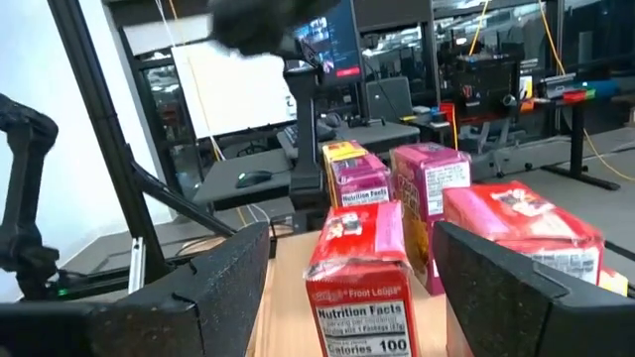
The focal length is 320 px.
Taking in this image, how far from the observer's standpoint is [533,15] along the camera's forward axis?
348.7cm

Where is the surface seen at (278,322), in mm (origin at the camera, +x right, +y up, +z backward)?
(-39, -127, -283)

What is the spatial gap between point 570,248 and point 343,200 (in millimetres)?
150

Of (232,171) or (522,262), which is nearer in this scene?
(522,262)

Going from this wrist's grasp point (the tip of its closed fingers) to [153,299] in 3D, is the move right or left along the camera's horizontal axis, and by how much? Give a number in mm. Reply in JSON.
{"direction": "left", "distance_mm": 41}

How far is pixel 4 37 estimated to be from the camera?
7.258 ft

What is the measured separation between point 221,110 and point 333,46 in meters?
2.01

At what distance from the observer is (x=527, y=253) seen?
126mm

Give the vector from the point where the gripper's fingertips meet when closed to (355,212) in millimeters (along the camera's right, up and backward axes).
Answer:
(8, 0, -68)

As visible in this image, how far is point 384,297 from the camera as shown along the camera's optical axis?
12.9cm

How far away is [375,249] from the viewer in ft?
0.45

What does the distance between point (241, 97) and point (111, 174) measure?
2.37 metres

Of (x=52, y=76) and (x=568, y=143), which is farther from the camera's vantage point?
(x=568, y=143)

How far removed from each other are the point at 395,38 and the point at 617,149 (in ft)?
8.66

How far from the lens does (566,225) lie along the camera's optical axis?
13.4cm

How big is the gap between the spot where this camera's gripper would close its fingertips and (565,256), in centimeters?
8.6

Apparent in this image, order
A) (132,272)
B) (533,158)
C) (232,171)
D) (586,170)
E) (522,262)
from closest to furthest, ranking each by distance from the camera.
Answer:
(522,262)
(132,272)
(232,171)
(586,170)
(533,158)

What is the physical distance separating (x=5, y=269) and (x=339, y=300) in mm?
825

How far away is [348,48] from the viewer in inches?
41.96

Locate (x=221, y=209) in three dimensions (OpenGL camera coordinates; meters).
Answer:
(-0.323, -0.099, -1.034)

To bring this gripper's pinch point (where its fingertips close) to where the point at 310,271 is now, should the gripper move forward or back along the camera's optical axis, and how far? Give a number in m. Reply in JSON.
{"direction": "forward", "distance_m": 0.025}

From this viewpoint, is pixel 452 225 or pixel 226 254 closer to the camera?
pixel 226 254

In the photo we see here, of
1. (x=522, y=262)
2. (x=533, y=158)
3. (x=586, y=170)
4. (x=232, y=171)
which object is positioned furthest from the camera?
(x=533, y=158)

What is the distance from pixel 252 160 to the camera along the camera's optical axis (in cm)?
143.3

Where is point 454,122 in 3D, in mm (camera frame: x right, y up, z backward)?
(965, 412, -2331)

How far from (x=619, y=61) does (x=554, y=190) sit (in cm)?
208.3

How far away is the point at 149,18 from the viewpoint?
3.12m
